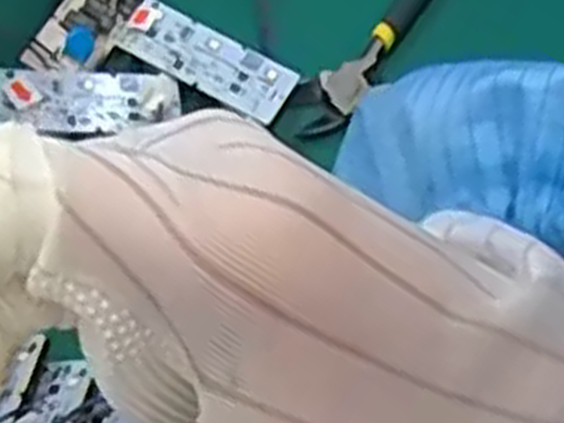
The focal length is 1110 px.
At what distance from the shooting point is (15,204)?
13.5 centimetres

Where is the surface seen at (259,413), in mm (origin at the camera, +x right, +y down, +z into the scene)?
(-3, 27, 150)

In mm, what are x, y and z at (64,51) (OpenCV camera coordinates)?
(-77, -57, 397)

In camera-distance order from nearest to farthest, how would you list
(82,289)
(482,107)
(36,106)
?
(82,289)
(482,107)
(36,106)

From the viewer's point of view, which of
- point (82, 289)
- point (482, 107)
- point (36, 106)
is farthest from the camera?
point (36, 106)

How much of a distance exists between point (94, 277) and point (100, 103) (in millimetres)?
259

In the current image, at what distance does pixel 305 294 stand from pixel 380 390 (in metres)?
0.019

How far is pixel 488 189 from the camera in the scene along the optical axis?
0.220m

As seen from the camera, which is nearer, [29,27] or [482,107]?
[482,107]

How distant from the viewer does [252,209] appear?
0.474 ft

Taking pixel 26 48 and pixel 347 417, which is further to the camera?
pixel 26 48

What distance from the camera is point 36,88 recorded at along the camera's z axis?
38.4 centimetres

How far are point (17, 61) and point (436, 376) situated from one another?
270 millimetres

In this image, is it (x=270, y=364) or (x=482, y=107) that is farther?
(x=482, y=107)

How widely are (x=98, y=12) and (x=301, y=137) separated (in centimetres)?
8.6

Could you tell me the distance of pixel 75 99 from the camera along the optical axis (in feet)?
1.274

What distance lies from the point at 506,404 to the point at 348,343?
3.0 cm

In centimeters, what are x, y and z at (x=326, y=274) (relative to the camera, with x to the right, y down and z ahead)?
(0.6, 0.8, 14.7)

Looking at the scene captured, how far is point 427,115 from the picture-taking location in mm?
228

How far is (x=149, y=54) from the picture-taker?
1.327ft

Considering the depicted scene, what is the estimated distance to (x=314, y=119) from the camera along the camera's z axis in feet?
1.341

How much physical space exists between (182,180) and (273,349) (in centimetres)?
2.5

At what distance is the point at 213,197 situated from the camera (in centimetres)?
14.4
